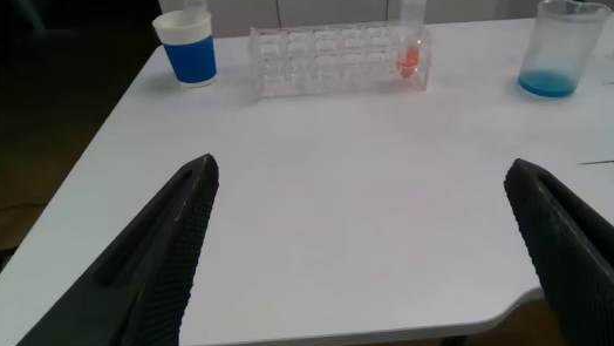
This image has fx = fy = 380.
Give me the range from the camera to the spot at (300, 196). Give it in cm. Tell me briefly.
I'd estimate 37.9 cm.

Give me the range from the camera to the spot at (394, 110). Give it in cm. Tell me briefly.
I'd estimate 48.5 cm.

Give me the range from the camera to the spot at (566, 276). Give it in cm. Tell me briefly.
I'd estimate 8.5 cm.

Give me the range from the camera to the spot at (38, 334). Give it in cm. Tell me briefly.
I'd estimate 6.5 cm.

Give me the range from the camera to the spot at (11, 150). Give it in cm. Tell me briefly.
I'd estimate 187.4 cm.

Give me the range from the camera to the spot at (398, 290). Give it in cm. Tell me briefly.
I'd estimate 28.9 cm.

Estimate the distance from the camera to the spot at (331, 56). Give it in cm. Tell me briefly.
It's 49.6 cm away.

